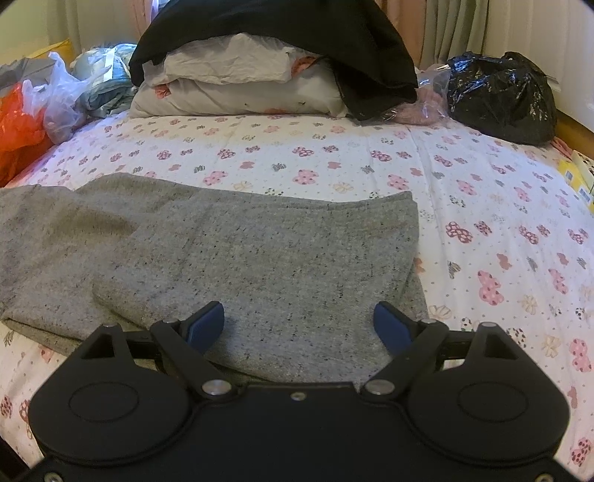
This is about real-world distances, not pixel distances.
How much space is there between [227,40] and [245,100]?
13.2cm

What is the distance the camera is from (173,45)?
425mm

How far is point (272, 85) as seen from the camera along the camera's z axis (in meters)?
0.438

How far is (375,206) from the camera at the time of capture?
21.5 centimetres

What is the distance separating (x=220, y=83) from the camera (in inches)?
17.75

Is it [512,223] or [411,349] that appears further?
[512,223]

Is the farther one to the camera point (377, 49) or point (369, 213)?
point (377, 49)

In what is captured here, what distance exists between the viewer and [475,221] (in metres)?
0.257

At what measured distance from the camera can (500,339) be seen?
0.071m

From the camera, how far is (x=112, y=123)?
57.5 centimetres

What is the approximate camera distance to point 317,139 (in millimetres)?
398

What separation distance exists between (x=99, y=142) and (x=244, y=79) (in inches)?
14.33

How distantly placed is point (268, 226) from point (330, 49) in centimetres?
38.5

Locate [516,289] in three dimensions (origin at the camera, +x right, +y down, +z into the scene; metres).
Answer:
(0.192, 0.039, 0.189)

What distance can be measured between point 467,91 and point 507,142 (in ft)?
0.464

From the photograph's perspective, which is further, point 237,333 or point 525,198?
point 525,198

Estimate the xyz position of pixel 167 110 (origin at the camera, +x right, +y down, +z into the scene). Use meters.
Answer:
(-0.311, -0.314, 0.532)

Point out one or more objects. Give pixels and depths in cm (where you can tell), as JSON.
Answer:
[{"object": "black garment", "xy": [371, 52], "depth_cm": 42.6}, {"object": "orange bag", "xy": [19, 130]}, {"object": "black plastic bag", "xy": [501, 96], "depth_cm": 41.1}, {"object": "grey speckled pants", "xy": [230, 256], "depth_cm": 17.9}, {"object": "butterfly-print bed", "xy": [483, 208], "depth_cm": 27.5}]
